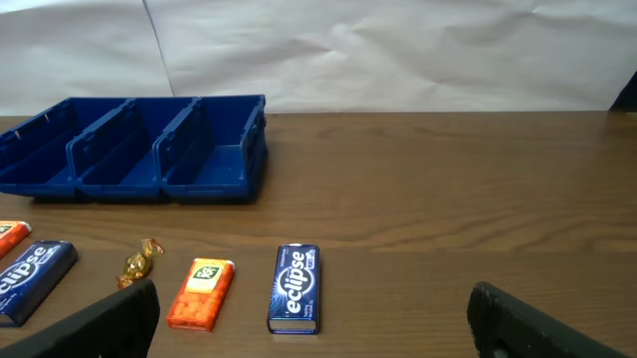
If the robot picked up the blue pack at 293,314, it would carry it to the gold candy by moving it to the left in the frame.
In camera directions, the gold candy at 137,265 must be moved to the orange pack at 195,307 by 71 mm right, 24 mm down and 43 mm back.
